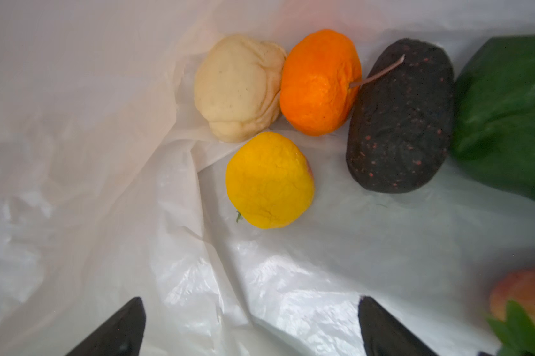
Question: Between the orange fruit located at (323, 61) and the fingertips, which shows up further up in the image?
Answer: the orange fruit located at (323, 61)

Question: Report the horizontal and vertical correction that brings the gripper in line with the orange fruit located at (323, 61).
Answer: 46 millimeters to the right, 92 millimeters up

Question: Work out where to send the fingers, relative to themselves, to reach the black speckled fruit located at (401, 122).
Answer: 80 millimeters to the right, 64 millimeters up, 52 millimeters forward

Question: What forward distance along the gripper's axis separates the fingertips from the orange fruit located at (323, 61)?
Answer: approximately 86 millimeters

